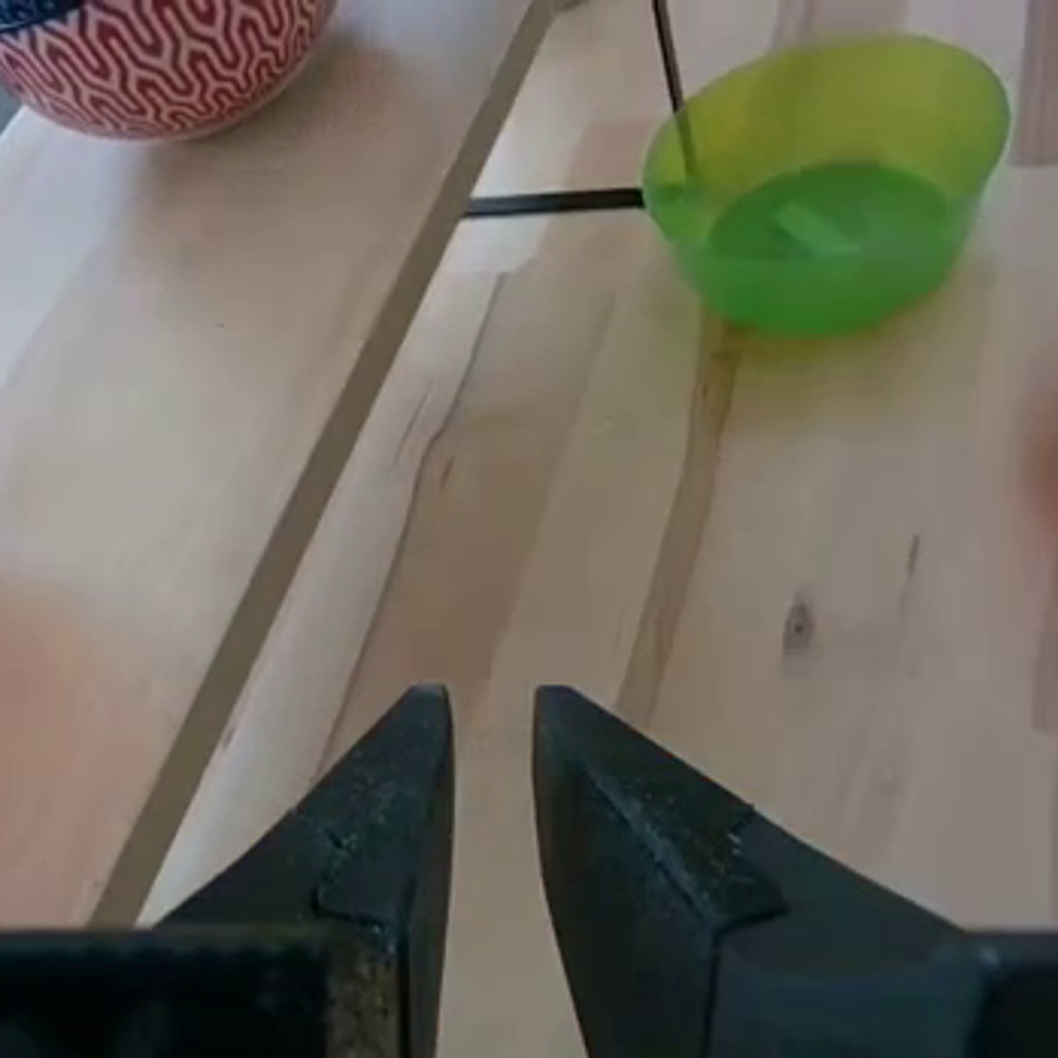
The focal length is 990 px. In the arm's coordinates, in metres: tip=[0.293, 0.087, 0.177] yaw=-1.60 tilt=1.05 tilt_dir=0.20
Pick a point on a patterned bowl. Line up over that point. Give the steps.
Patterned bowl: at (140, 71)
Where the gripper would land: (711, 1051)
Offset right in the picture ~ -0.078 m
Offset up in the picture ~ 0.191 m
Picture right, in the arm's axes = (cos(yaw), sin(yaw)) = (cos(-1.60), sin(-1.60)) = (-0.029, -1.000)
Picture up, in the arm's axes = (-sin(yaw), cos(yaw)) = (1.000, -0.029)
Move = offset right * picture right + offset up * picture up = -0.078 * (-0.029, -1.000) + 0.191 * (1.000, -0.029) = (0.193, 0.072) m
Goal = tip + move = (0.293, 0.087) + (0.193, 0.072) = (0.486, 0.159) m
Distance to move = sqrt(0.193**2 + 0.072**2) = 0.206 m
Lined up already (within 0.02 m)? 0.206 >= 0.02, so no
